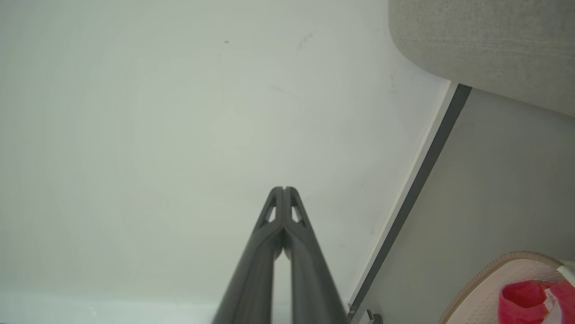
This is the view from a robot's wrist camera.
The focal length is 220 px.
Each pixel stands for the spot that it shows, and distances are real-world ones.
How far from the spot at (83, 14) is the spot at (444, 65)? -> Close to 0.639 metres.
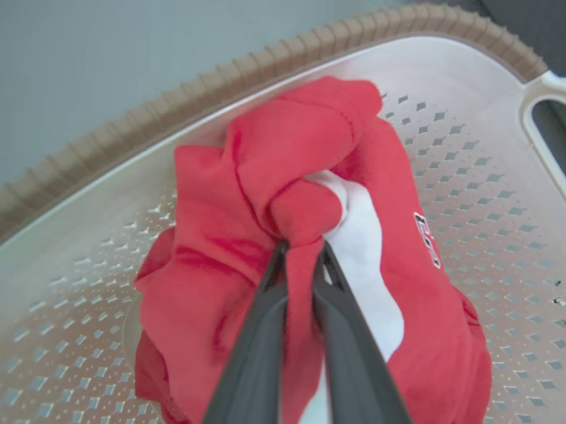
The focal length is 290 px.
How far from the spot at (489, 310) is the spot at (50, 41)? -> Close to 0.406 metres.
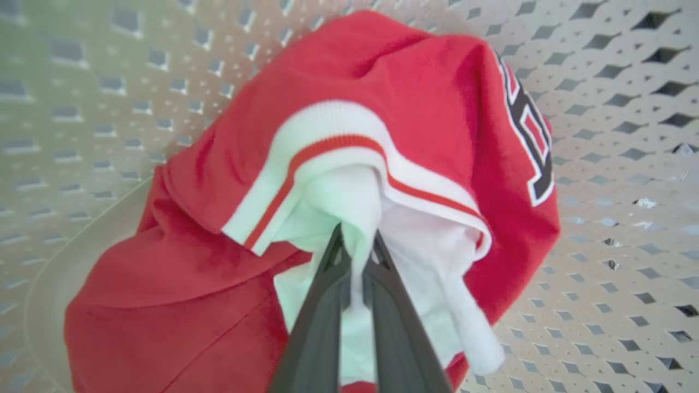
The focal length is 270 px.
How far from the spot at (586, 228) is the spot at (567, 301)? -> Close to 0.043 metres.
